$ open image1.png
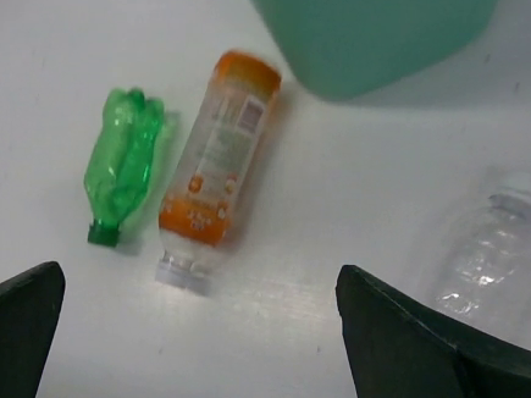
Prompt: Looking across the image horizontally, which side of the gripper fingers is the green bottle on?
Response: Left.

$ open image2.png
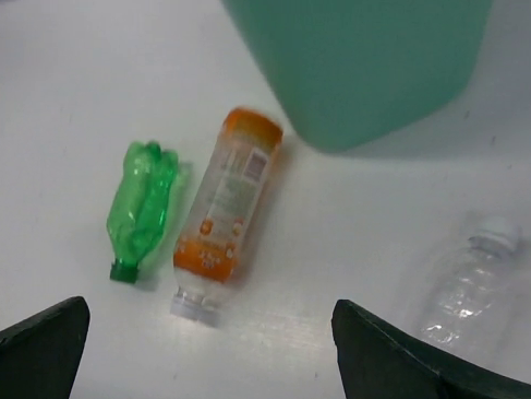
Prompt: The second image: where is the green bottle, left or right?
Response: Left.

